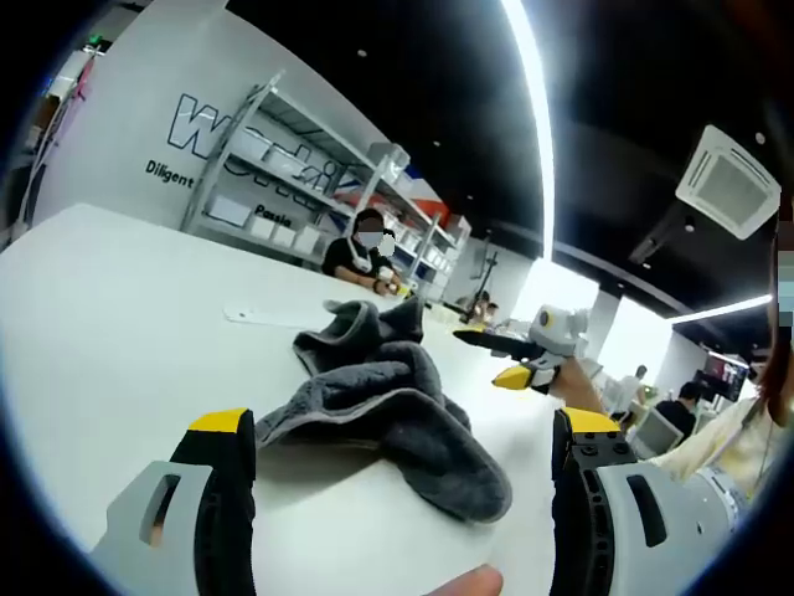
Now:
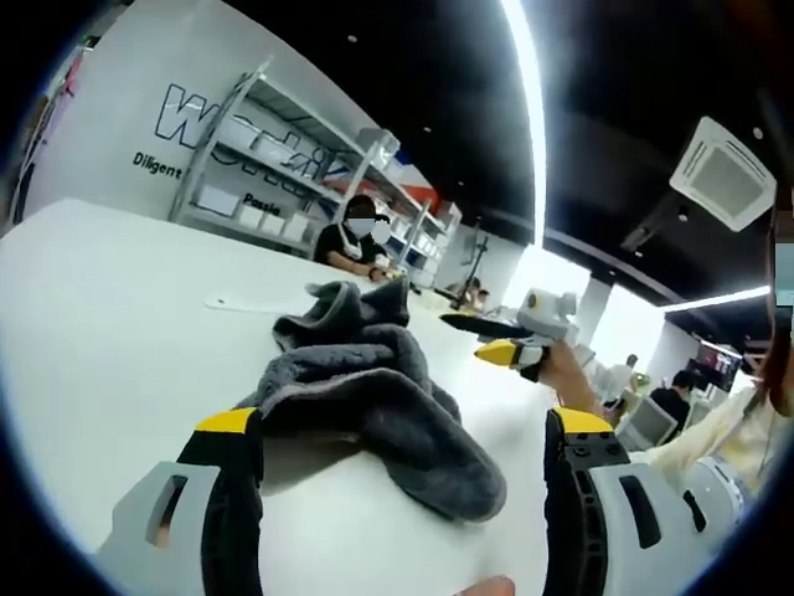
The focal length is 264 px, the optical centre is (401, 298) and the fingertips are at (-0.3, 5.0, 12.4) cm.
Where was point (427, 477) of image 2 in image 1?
[441, 482]
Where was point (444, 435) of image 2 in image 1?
[457, 444]
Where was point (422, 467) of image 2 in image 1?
[435, 472]
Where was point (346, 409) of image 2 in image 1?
[368, 423]
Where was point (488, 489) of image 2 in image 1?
[496, 493]
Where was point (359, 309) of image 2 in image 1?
[377, 328]
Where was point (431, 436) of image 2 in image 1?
[445, 446]
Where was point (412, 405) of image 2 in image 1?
[429, 418]
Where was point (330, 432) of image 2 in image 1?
[351, 440]
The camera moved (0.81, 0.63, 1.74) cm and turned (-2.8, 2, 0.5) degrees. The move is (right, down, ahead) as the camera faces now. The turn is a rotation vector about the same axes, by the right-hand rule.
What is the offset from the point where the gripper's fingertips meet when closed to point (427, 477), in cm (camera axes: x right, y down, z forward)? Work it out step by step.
Match in image 1: (441, 482)
Lens distortion: too large to triangulate
Estimated depth ≈ 16.3 cm
Right of the camera ≈ 1.9 cm
Down from the camera ≈ 13.3 cm
From the fingertips = (right, down, depth) - fingertips = (1.9, 13.3, 16.3) - (-0.3, 5.0, 12.4) = (2.2, 8.3, 3.9) cm
Would closing now pinch that exact spot? no
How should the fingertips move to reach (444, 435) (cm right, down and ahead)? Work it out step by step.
Match in image 1: (457, 444)
Lens distortion: too large to triangulate
Estimated depth ≈ 18.3 cm
Right of the camera ≈ 3.3 cm
Down from the camera ≈ 10.6 cm
From the fingertips = (right, down, depth) - fingertips = (3.3, 10.6, 18.3) - (-0.3, 5.0, 12.4) = (3.6, 5.6, 5.9) cm
Would closing now pinch that exact spot? no
